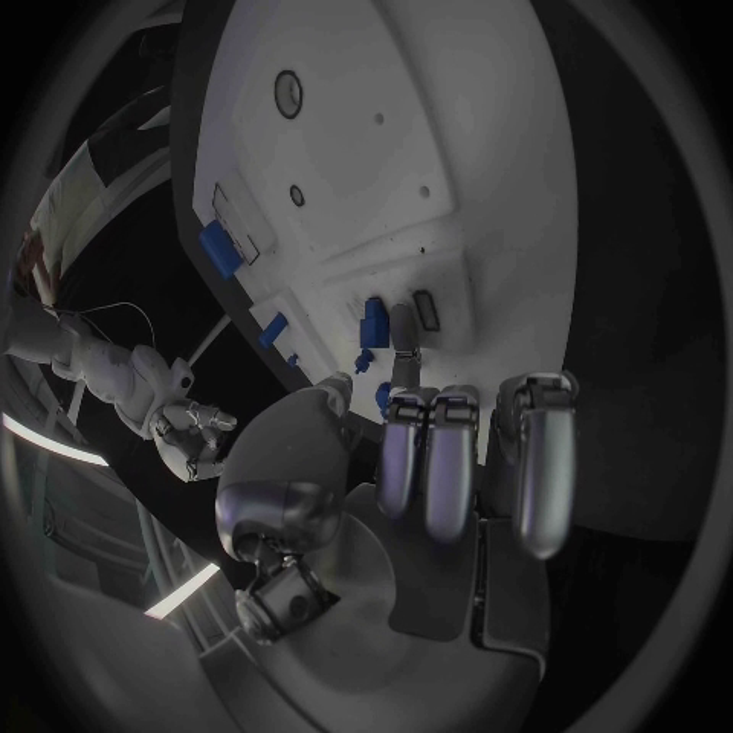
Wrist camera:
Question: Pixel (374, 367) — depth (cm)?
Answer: I'd estimate 20.8 cm.

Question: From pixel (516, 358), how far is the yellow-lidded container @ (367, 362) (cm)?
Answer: This image doesn't seem to have a yellow-lidded container in it.

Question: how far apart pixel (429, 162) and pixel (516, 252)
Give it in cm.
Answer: Close to 4.7 cm.

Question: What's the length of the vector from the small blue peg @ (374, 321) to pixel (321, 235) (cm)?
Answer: Around 5.7 cm, point to point.

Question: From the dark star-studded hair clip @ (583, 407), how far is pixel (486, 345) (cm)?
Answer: I can't see the dark star-studded hair clip here.

